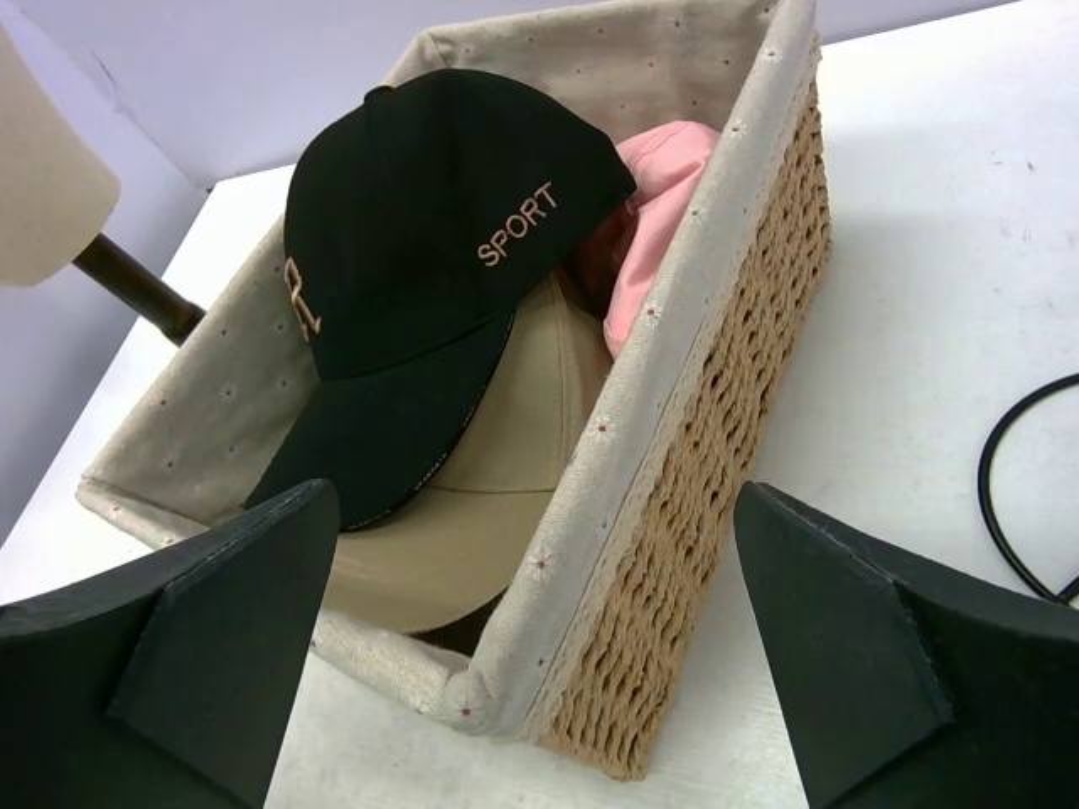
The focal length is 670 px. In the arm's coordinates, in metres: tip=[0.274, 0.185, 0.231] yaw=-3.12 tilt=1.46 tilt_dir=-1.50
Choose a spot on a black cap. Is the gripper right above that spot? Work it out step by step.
Black cap: pixel (450, 189)
Where the gripper would land: (724, 677)
Gap right in the image ≈ -0.054 m
Gap up in the image ≈ 0.173 m
Image right, in the arm's axes = (cos(yaw), sin(yaw)) = (cos(-3.12), sin(-3.12)) = (-1.000, -0.022)
Image up, in the arm's axes = (-sin(yaw), cos(yaw)) = (0.022, -1.000)
Move = gap right * image right + gap up * image up = -0.054 * (-1.000, -0.022) + 0.173 * (0.022, -1.000) = (0.058, -0.172) m
Goal = tip + move = (0.274, 0.185) + (0.058, -0.172) = (0.332, 0.013) m
Distance to move = sqrt(0.058^2 + (-0.172)^2) = 0.182 m
Lined up (within 0.02 m)? 0.182 >= 0.02, so no
